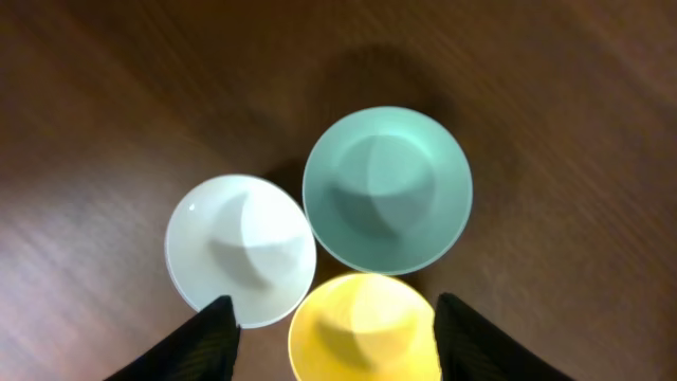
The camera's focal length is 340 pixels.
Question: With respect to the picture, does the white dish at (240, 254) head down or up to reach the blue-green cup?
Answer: up

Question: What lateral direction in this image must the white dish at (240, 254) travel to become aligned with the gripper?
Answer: right

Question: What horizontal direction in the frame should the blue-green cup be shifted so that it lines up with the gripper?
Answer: left

